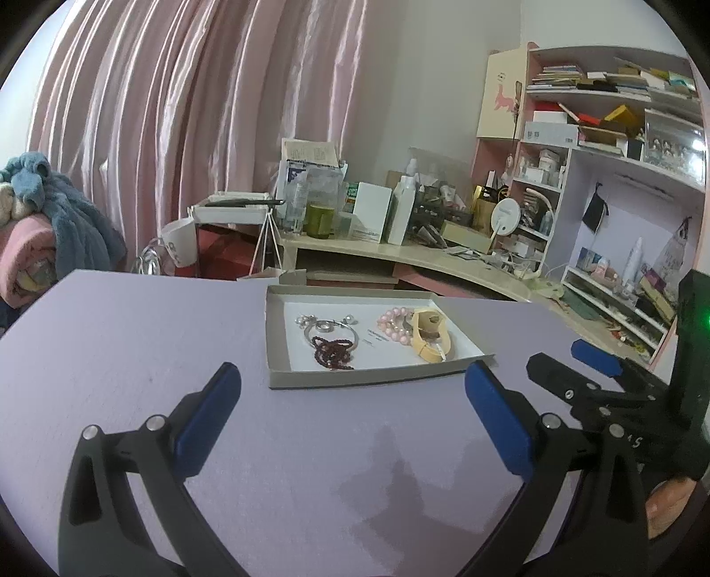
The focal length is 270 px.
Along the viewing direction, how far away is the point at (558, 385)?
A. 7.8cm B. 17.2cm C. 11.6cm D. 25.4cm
C. 11.6cm
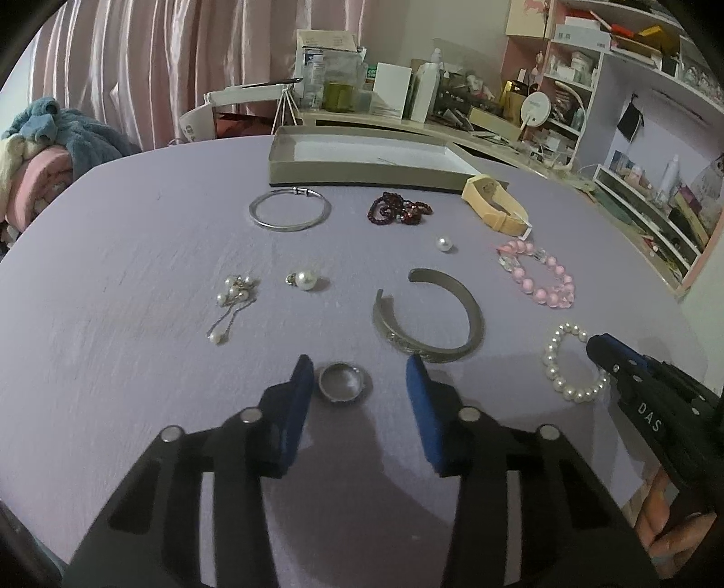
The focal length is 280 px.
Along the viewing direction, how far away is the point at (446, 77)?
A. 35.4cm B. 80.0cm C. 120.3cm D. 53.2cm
B. 80.0cm
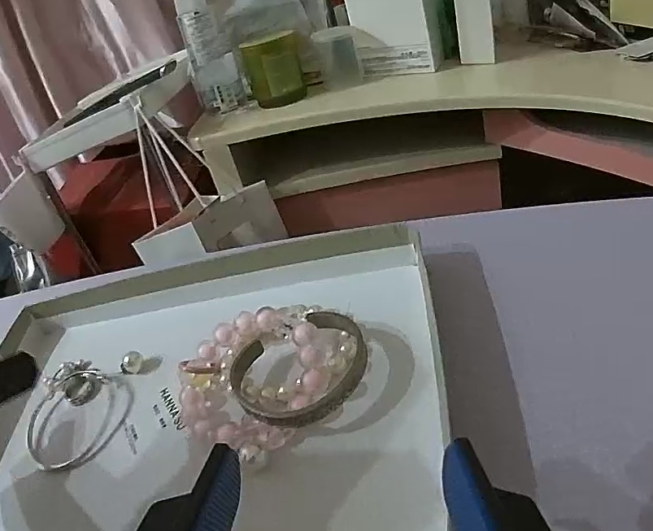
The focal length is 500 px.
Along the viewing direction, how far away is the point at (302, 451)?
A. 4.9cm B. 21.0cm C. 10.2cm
B. 21.0cm
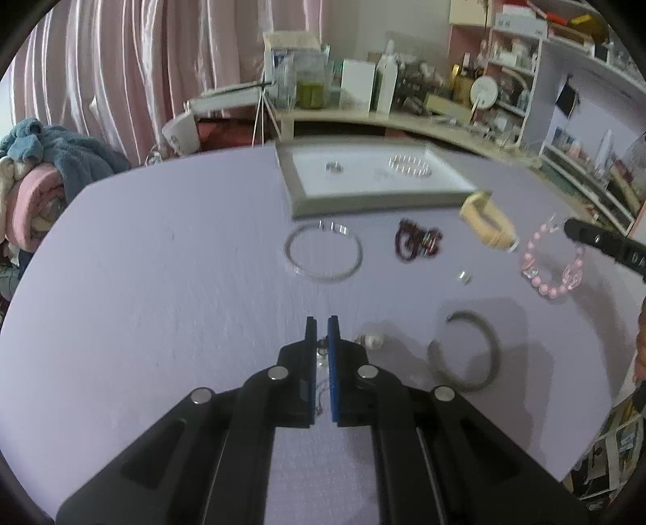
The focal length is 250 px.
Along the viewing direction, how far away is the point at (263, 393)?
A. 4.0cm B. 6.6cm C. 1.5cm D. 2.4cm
B. 6.6cm
